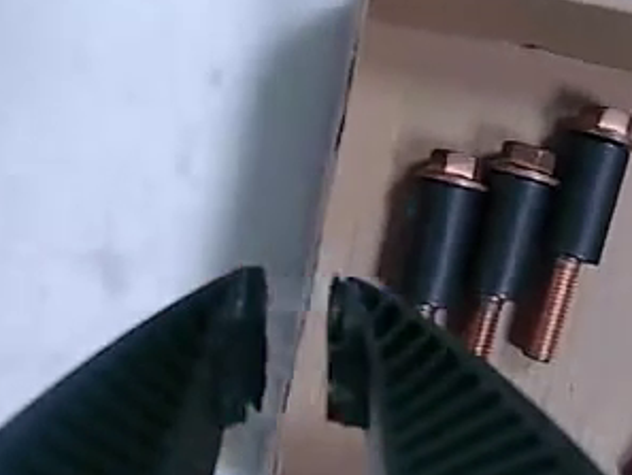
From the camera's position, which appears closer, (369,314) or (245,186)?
(369,314)

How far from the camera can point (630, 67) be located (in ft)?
0.860

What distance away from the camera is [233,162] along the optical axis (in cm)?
26.2

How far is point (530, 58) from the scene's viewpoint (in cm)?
26.3

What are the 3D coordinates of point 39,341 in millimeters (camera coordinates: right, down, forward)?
(-74, 27, 262)

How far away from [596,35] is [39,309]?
0.163 m

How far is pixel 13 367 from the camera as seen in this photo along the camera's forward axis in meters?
0.262

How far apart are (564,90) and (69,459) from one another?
7.96 inches

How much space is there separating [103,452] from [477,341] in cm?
17.8

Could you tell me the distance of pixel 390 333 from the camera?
0.394 ft

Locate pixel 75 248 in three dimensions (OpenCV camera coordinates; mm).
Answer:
(-65, 3, 262)

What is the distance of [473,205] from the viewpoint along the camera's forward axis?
10.03 inches

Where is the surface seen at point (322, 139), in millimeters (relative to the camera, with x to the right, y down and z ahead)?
(2, -27, 263)

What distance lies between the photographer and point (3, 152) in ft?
0.850

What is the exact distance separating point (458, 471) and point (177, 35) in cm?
18.9

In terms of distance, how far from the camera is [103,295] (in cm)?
26.3

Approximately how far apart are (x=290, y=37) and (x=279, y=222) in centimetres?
5.1

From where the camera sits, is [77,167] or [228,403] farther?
[77,167]

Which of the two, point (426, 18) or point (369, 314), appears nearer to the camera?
point (369, 314)

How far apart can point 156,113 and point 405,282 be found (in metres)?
0.081

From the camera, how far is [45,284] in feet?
0.859
